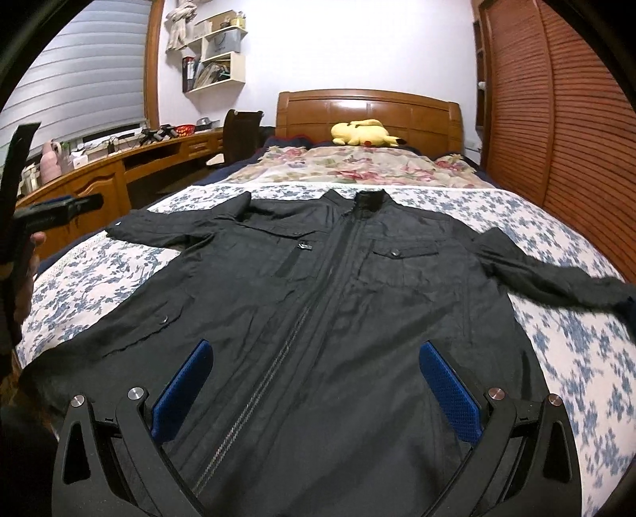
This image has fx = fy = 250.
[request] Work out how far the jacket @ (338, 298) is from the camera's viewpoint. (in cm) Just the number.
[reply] 28.8
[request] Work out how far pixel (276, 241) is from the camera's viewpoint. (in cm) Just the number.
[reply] 40.6
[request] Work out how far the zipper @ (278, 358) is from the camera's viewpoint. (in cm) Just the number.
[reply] 20.8
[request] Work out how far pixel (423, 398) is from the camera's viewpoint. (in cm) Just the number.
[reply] 17.4
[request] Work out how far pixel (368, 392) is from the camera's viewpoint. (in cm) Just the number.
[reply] 18.1
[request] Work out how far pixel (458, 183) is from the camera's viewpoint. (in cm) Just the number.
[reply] 80.2
